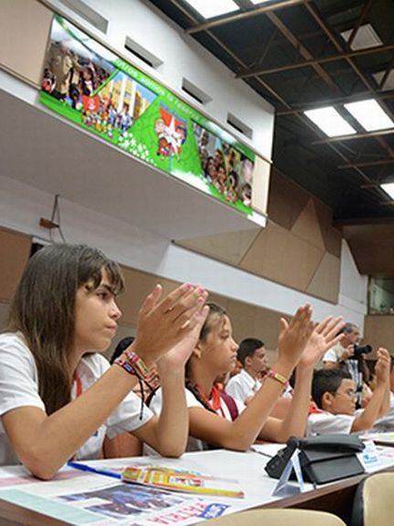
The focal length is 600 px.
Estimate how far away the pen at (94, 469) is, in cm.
149.1
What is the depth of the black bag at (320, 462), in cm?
167.7
